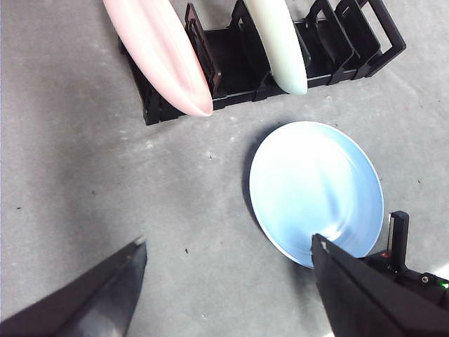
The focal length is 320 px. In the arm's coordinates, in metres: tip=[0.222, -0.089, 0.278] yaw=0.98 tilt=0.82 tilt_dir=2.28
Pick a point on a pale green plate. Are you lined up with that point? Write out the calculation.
Pale green plate: pixel (280, 42)
Spot straight below the gripper: (168, 289)
Offset right in the image ≈ 0.084 m
Offset up in the image ≈ 0.230 m
Image right, in the arm's axes = (cos(yaw), sin(yaw)) = (cos(0.98), sin(0.98)) = (0.557, 0.830)
Image up, in the arm's axes = (-sin(yaw), cos(yaw)) = (-0.830, 0.557)
Move = offset right × image right + offset up × image up = 0.084 × (0.557, 0.830) + 0.230 × (-0.830, 0.557) = (-0.144, 0.198) m
New position = tip + move = (0.222, -0.089) + (-0.144, 0.198) = (0.078, 0.109) m
Distance to move = √((-0.144)² + 0.198²) = 0.245 m
Lined up (within 0.02 m)? 0.245 ≥ 0.02, so no
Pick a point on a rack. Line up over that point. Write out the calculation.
Rack: pixel (231, 63)
Spot straight below the gripper: (168, 289)
Offset right in the image ≈ 0.067 m
Offset up in the image ≈ 0.305 m
Image right, in the arm's axes = (cos(yaw), sin(yaw)) = (cos(0.98), sin(0.98)) = (0.557, 0.830)
Image up, in the arm's axes = (-sin(yaw), cos(yaw)) = (-0.830, 0.557)
Move = offset right × image right + offset up × image up = 0.067 × (0.557, 0.830) + 0.305 × (-0.830, 0.557) = (-0.216, 0.225) m
New position = tip + move = (0.222, -0.089) + (-0.216, 0.225) = (0.006, 0.136) m
Distance to move = √((-0.216)² + 0.225²) = 0.312 m
Lined up before the move (within 0.02 m)? 0.312 ≥ 0.02, so no
